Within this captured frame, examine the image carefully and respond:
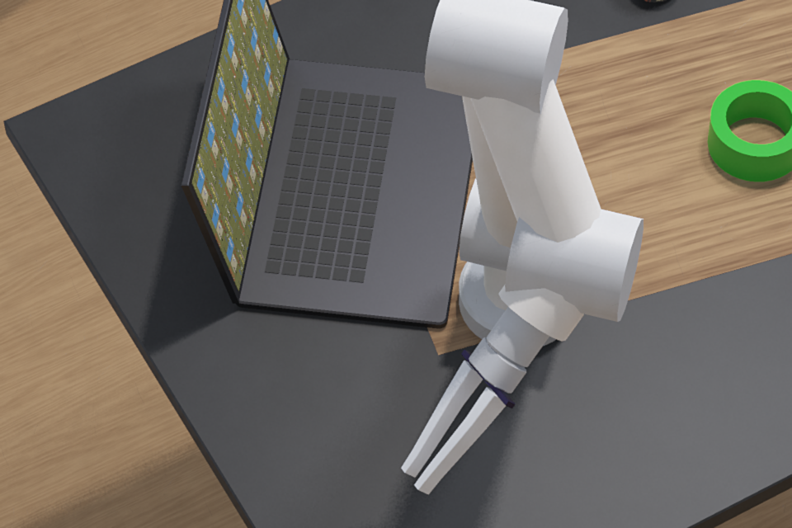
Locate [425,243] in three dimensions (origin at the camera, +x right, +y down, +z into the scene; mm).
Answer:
(33, -23, 3184)

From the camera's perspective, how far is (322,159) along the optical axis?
10.671ft

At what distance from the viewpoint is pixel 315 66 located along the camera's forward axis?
10.934ft

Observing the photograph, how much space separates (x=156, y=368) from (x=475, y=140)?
545 mm

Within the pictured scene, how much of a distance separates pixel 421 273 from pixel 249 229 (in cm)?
20.0

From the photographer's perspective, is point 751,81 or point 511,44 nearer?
point 511,44

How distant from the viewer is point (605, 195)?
10.607ft

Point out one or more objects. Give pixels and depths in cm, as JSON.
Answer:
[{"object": "laptop", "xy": [326, 180], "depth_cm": 323.6}]

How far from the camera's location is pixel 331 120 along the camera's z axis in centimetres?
328.5

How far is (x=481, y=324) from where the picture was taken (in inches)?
121.92

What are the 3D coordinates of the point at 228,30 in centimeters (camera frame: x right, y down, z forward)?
(-18.3, -25.5, 311.3)

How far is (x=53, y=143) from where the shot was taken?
3.289 metres

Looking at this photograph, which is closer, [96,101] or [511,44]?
[511,44]

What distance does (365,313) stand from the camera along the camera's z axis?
313.1cm

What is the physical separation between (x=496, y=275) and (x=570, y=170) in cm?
45.0

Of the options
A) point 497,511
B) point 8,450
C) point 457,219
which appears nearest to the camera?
point 497,511

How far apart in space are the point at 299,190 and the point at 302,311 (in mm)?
161

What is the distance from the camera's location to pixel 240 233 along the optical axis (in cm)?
314.8
